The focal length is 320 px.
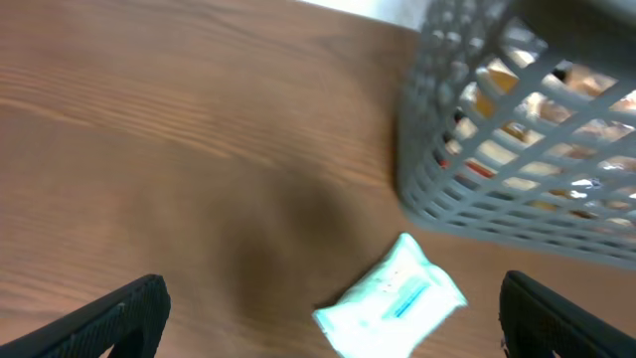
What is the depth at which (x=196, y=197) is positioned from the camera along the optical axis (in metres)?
0.34

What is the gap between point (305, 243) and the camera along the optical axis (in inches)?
13.14

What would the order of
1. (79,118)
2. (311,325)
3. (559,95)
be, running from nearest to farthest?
(559,95)
(311,325)
(79,118)

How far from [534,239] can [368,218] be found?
6.78 inches

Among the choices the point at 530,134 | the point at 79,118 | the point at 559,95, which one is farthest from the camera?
the point at 79,118

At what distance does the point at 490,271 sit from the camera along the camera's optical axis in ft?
1.16

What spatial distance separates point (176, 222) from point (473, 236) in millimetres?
317

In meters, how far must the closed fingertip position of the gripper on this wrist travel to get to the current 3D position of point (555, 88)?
0.16

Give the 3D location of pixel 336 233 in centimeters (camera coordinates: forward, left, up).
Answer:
(34.6, -1.7, -5.7)

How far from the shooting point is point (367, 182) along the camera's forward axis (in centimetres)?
38.7

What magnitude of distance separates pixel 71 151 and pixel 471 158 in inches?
15.41

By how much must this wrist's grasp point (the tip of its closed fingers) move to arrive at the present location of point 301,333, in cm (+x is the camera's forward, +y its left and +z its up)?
(19.4, 1.6, -10.5)

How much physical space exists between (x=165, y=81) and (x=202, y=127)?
0.09 meters

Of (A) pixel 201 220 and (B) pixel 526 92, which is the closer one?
(B) pixel 526 92

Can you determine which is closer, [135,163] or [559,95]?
[559,95]

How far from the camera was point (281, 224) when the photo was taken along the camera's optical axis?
1.117 ft

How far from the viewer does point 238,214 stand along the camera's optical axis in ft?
1.11

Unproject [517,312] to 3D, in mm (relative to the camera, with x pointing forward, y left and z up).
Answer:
(66, -41, -27)

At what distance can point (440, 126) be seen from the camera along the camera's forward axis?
24.9cm

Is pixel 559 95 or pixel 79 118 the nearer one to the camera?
pixel 559 95

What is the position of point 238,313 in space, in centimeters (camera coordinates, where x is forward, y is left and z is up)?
(28.9, 7.3, -12.1)

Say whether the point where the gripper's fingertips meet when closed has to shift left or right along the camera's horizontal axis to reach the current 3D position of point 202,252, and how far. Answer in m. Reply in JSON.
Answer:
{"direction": "left", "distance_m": 0.114}

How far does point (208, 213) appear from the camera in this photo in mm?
332

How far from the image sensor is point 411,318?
0.29m

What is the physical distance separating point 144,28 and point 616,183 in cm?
55.8

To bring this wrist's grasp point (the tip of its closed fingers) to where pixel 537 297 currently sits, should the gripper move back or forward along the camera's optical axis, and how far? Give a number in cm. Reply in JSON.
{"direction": "back", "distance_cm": 2.2}

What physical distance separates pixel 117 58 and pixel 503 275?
21.35 inches
